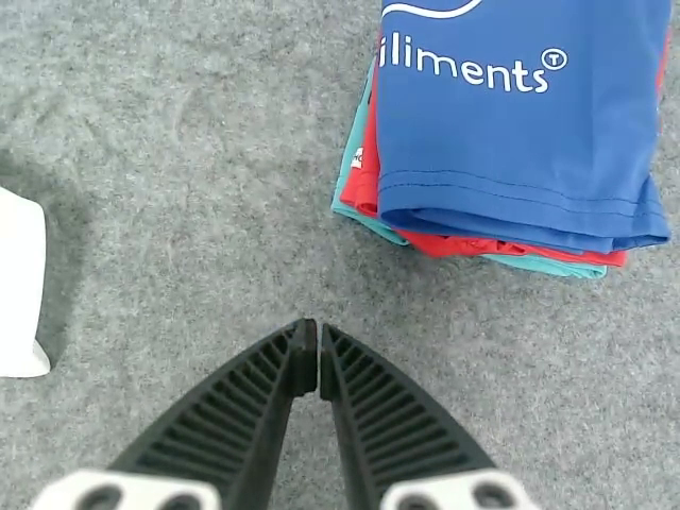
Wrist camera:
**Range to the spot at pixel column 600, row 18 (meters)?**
0.242 m

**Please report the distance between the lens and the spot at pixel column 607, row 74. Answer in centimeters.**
23.0 cm

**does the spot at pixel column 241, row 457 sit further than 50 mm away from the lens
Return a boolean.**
true

